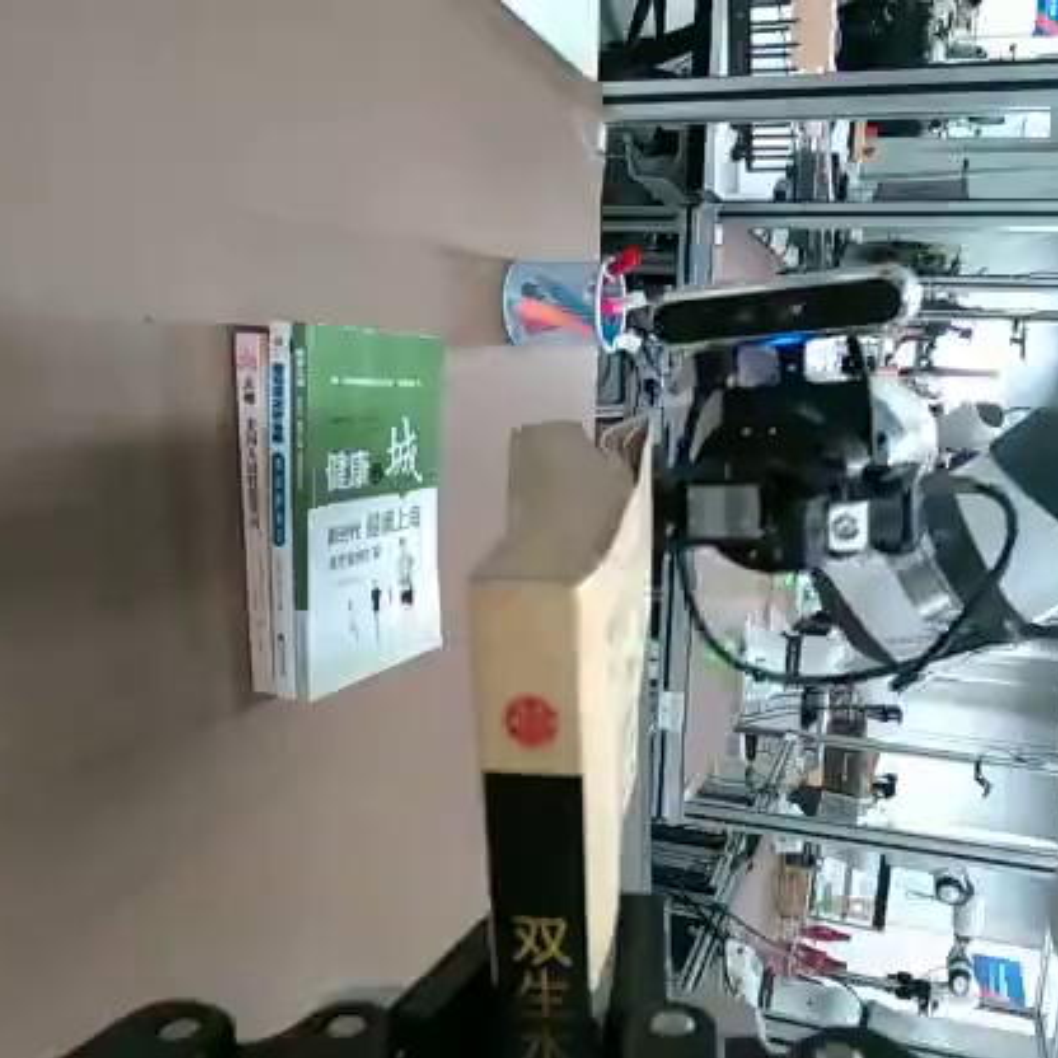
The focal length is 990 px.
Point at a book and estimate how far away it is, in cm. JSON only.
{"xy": [247, 342], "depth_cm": 58.9}
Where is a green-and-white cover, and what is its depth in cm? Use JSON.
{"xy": [364, 456], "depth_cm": 66.1}
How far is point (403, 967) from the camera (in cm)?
89.6
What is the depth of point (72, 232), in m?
0.471
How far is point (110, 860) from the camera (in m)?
0.540
